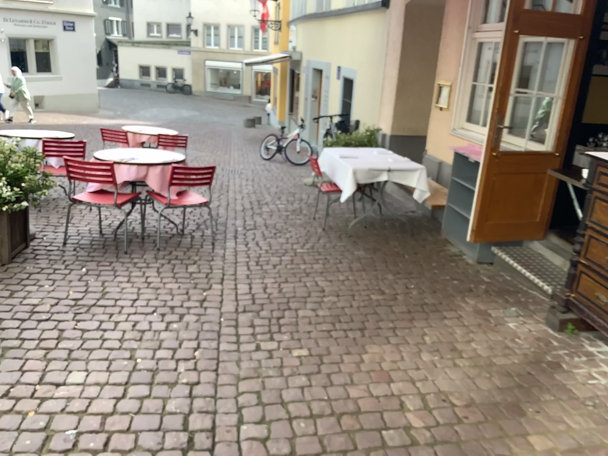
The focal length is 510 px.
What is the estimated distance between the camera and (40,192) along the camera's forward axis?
12.1 ft

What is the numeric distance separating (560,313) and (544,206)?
4.51 feet

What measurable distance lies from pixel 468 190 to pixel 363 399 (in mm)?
2849

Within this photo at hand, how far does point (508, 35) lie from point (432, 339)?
84.5 inches

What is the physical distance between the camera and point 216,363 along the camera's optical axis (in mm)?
2582

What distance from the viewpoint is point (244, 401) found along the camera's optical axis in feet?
7.40

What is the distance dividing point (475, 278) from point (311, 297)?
4.53ft

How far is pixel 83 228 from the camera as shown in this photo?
4887 millimetres

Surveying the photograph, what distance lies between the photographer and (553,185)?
419 centimetres

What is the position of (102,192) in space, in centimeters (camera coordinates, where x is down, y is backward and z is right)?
(-29, -408, -157)

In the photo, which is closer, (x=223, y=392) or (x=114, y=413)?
(x=114, y=413)

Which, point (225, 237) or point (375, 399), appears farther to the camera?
point (225, 237)

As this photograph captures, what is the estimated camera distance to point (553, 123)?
397cm

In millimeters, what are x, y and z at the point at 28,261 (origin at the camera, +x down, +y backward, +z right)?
(247, -3826, -2026)

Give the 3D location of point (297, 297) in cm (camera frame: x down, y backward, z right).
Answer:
(47, -351, -1)

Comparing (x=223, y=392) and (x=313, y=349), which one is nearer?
(x=223, y=392)

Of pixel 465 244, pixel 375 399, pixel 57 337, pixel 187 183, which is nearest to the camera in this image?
pixel 375 399

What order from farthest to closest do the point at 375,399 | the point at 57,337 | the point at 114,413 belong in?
1. the point at 57,337
2. the point at 375,399
3. the point at 114,413

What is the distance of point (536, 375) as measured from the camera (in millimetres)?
2555

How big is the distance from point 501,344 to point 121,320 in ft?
7.16

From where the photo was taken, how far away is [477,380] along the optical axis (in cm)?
249

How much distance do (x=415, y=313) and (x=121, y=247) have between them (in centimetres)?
257

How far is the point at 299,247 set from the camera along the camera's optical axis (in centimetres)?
469
